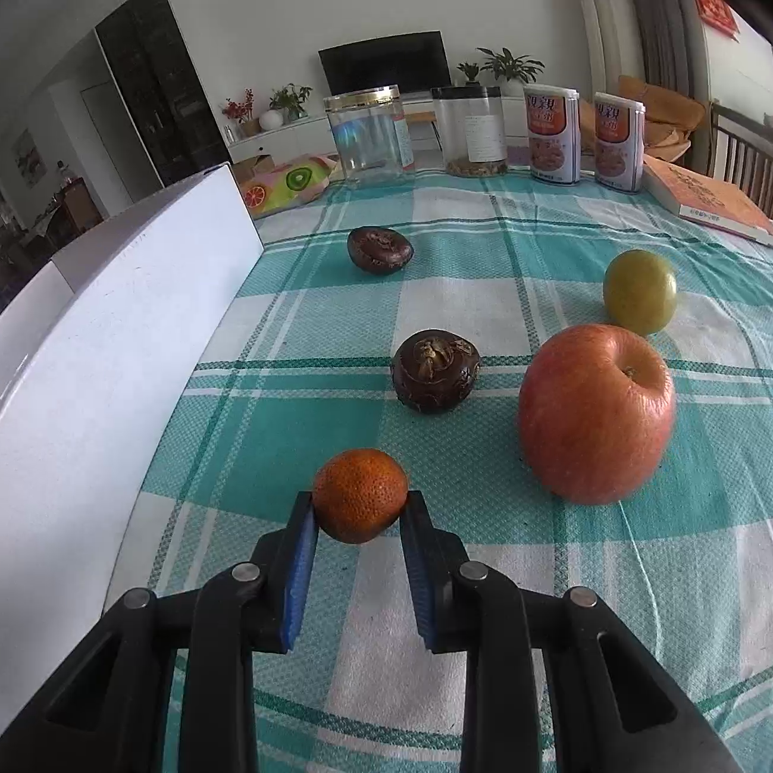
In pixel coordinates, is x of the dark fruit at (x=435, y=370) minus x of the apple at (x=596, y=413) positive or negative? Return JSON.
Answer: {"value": "negative"}
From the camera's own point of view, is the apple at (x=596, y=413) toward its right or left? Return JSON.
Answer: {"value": "right"}
